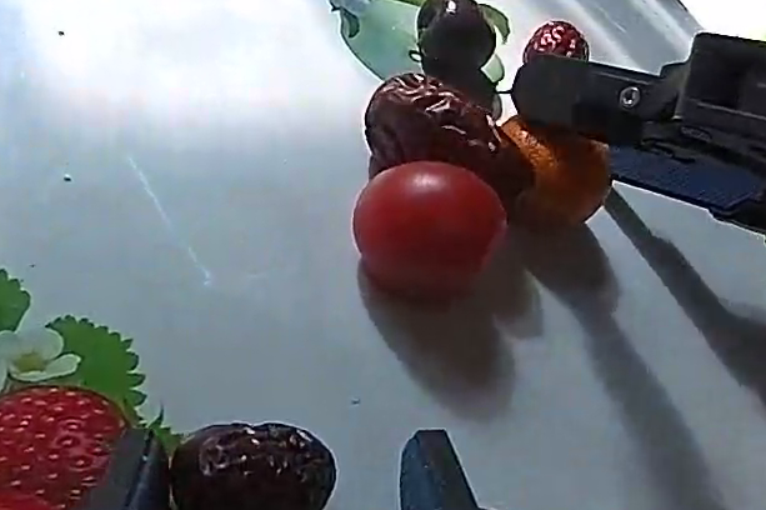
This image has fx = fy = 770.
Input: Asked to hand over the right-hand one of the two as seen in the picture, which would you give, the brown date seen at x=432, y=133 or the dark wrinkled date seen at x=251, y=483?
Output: the brown date
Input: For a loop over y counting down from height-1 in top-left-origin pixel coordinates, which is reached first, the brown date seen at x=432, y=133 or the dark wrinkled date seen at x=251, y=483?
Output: the dark wrinkled date
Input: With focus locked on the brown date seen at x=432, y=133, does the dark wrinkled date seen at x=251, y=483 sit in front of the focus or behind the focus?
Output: in front of the focus
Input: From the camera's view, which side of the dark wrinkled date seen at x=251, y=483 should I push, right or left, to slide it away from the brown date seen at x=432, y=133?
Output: right
